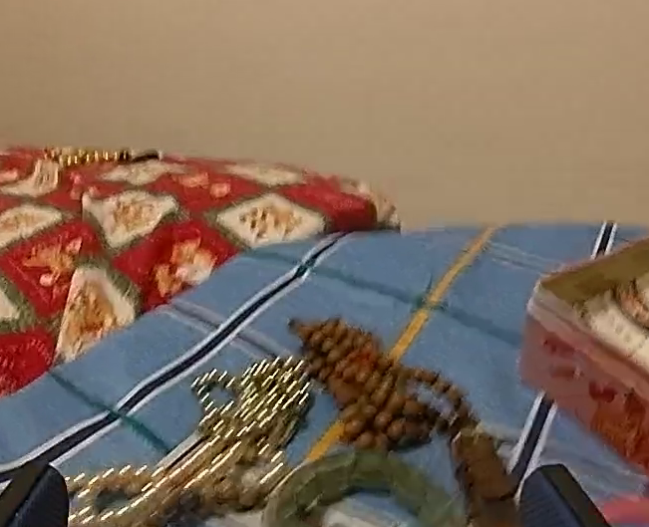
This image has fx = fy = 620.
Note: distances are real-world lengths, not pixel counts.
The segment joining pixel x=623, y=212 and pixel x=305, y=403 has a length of 1.234 metres.
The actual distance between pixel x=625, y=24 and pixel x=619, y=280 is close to 1.049 metres.
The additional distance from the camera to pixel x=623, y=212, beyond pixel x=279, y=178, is 0.679 metres.
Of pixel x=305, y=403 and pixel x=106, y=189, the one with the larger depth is pixel x=106, y=189.
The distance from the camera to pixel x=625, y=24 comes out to 1.103 metres.
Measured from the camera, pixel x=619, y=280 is 0.314 metres away.
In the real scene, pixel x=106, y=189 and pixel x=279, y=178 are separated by 0.168 metres, point to point.
